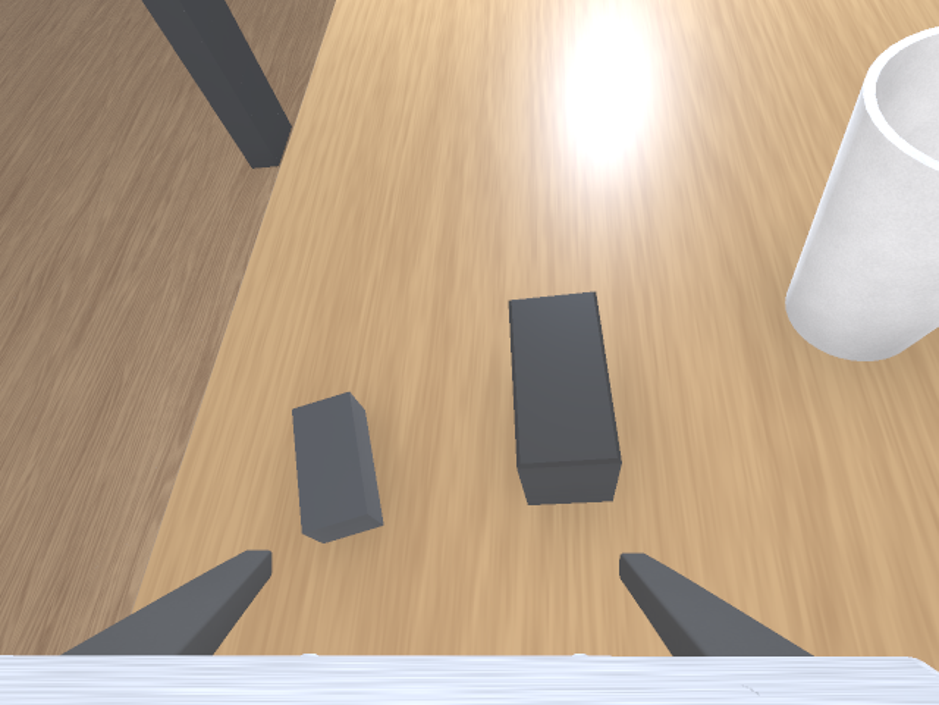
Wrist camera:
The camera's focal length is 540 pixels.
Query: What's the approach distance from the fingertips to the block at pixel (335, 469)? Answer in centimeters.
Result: about 7.3 cm
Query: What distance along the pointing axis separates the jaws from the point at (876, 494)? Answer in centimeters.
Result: about 4.8 cm
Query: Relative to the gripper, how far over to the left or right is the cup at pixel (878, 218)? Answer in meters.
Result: 0.125 m to the right
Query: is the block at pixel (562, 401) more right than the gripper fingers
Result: yes
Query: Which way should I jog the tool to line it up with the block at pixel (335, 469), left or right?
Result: left
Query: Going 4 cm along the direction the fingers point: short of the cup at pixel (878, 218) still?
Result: no
